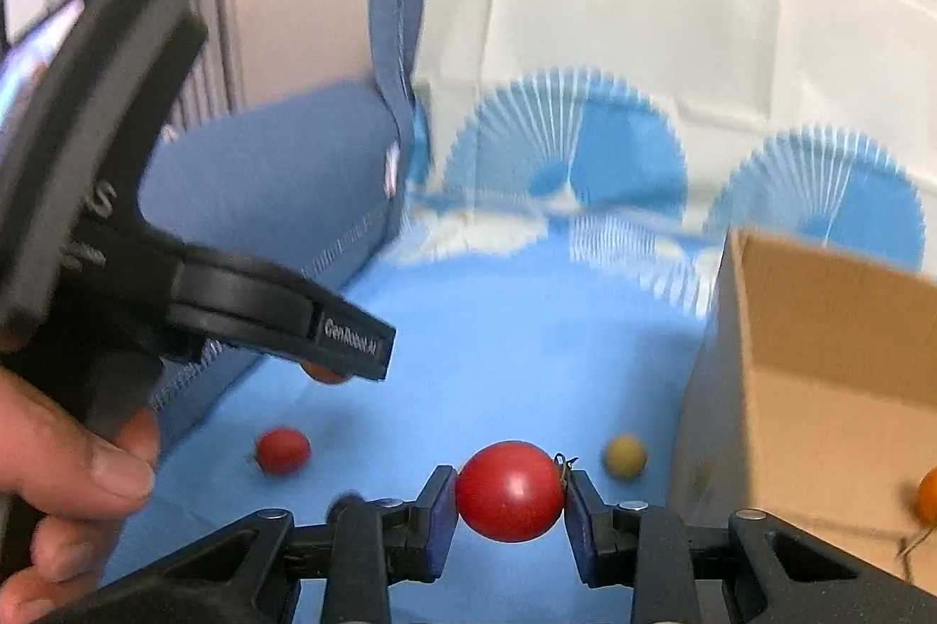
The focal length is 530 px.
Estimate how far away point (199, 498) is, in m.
0.290
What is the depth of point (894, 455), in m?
0.290
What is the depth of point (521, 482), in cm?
12.8
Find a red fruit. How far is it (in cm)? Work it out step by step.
Position in the image: (507, 490)
Opposite edges: (509, 441), (509, 541)
Apparent size = 541 - 441 = 100 px
Actual size ≈ 2.6 cm
Distance from the camera = focal length * actual size / apparent size = 530 * 2.6 / 100 = 13.8 cm
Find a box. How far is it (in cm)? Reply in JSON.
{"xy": [843, 375], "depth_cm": 34.1}
